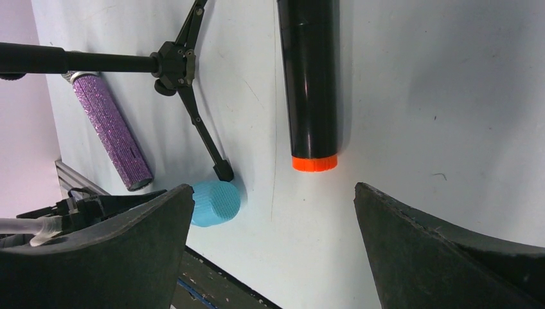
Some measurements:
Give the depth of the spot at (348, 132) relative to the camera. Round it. About 0.20 m from the camera.
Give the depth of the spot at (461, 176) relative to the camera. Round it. About 0.16 m from the camera.
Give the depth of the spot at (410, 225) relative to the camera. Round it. About 0.09 m from the camera.
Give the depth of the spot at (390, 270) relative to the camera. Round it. About 0.10 m from the camera.
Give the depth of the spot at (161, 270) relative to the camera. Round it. About 0.11 m from the camera.
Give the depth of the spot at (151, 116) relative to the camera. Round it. About 0.36 m from the camera.
